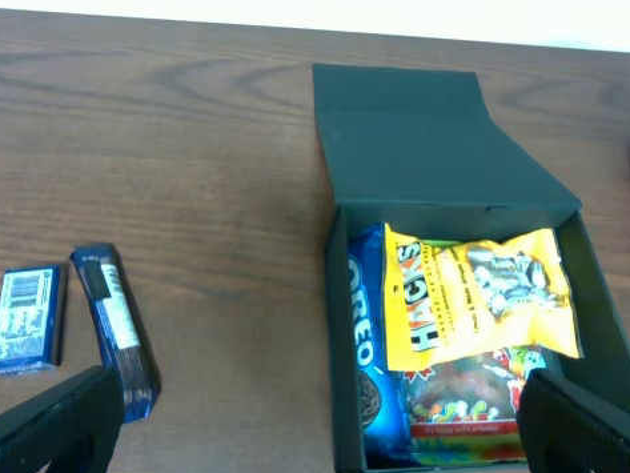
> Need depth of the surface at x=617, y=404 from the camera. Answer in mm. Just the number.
298
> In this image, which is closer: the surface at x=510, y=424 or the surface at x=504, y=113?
surface at x=510, y=424
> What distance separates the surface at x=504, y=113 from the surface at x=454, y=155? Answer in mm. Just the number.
146
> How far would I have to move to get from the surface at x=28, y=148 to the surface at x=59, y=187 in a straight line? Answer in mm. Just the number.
57
